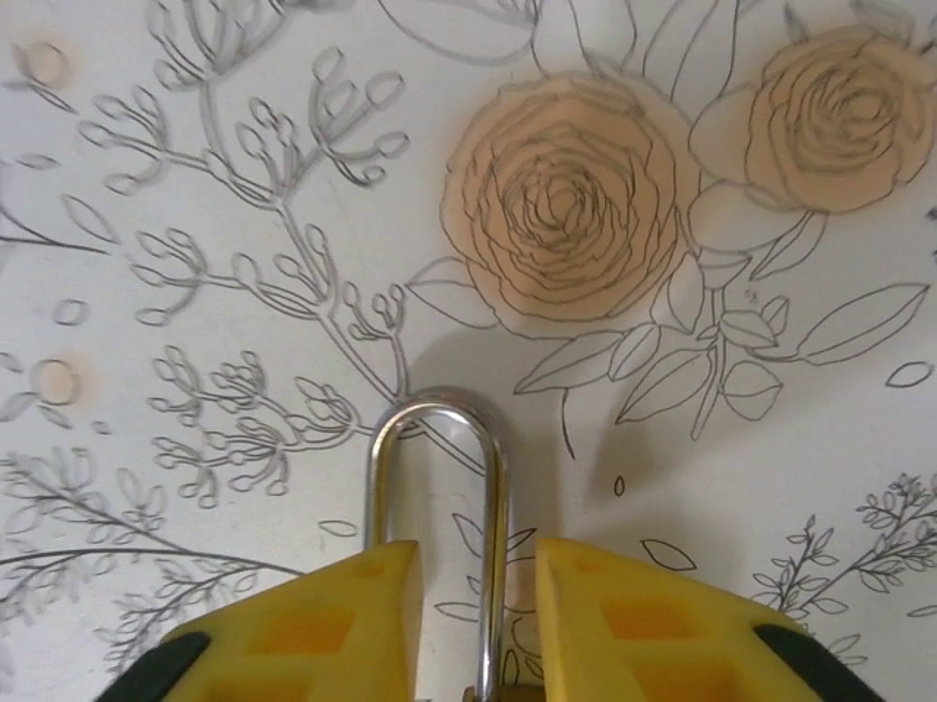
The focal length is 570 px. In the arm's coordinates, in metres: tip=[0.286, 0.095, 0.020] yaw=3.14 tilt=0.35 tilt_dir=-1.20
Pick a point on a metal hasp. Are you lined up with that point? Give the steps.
Metal hasp: pixel (447, 402)
Spot straight below the gripper: (484, 549)
Offset right in the picture ≈ -0.006 m
Offset up in the picture ≈ 0.026 m
Picture right, in the arm's axes = (cos(yaw), sin(yaw)) = (cos(3.14), sin(3.14)) = (-1.000, 0.002)
Picture up, in the arm's axes = (-sin(yaw), cos(yaw)) = (-0.002, -1.000)
Move = offset right * picture right + offset up * picture up = -0.006 * (-1.000, 0.002) + 0.026 * (-0.002, -1.000) = (0.006, -0.026) m
Target = tip + move = (0.286, 0.095) + (0.006, -0.026) = (0.292, 0.069) m
Distance to move = sqrt(0.006^2 + (-0.026)^2) = 0.027 m
Lined up (within 0.02 m)? 0.027 >= 0.02, so no
